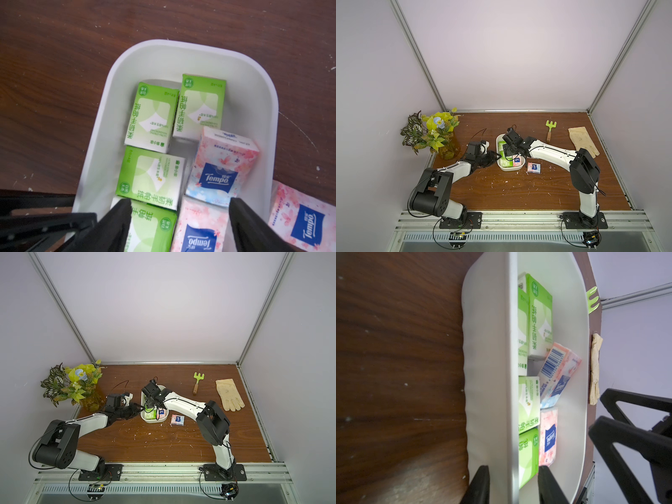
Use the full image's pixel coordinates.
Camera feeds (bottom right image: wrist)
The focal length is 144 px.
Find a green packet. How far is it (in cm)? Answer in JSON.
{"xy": [527, 454], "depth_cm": 14.6}
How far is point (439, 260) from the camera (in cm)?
10.4
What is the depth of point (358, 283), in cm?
7.4
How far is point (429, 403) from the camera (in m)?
0.103
